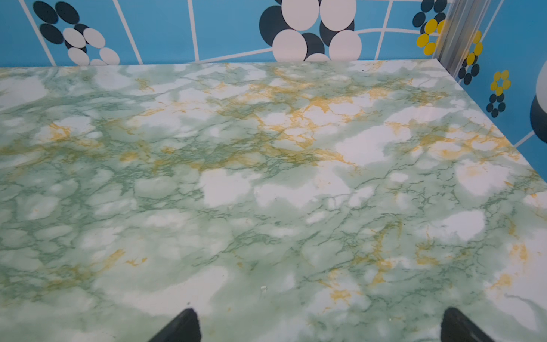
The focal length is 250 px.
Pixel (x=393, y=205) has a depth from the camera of 203 mm.
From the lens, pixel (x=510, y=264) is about 160 mm away.
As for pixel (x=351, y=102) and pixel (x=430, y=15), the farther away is pixel (x=430, y=15).
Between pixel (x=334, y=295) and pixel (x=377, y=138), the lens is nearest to pixel (x=334, y=295).
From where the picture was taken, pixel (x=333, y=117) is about 284 mm away.
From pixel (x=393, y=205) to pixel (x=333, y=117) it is 122 mm.
